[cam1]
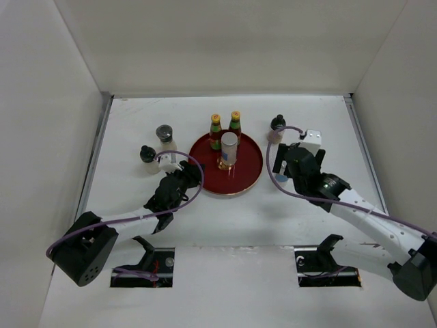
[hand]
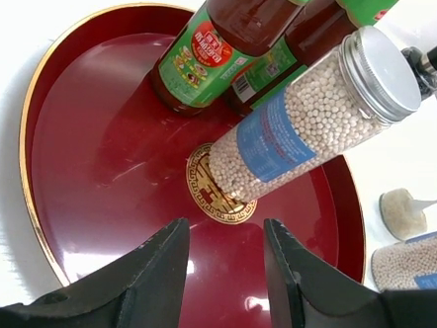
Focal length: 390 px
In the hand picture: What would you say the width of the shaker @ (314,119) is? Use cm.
Around 5.3cm

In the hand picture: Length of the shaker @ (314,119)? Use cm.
Around 15.4cm

